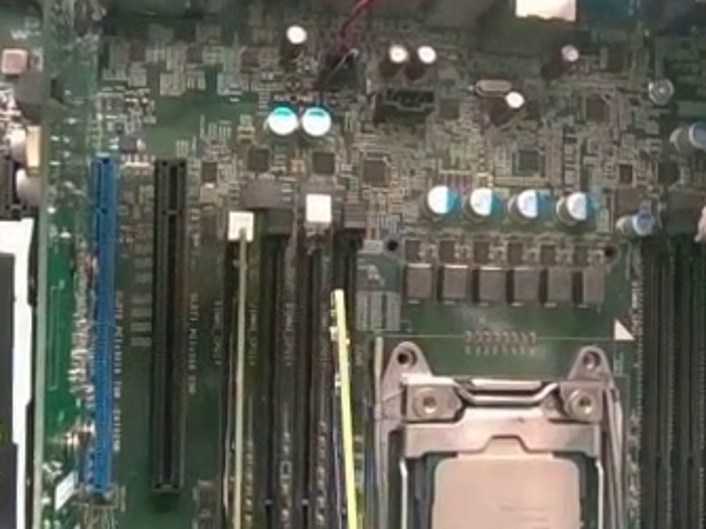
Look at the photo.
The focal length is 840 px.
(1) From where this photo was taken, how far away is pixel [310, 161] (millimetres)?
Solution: 242
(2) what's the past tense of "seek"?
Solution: Sought
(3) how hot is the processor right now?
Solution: Can't tell its temperature from a photo.
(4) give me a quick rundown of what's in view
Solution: A close-up of a green computer motherboard with a metal-framed processor socket, long narrow slots and lots of small components.
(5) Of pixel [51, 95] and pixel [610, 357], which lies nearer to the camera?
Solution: pixel [51, 95]
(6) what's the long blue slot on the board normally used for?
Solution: Plugging in an expansion card
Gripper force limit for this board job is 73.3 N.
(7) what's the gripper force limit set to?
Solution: 73.3 N
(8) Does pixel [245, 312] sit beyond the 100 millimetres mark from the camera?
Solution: Yes.
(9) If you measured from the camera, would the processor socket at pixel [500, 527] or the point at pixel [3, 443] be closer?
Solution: point at pixel [3, 443]
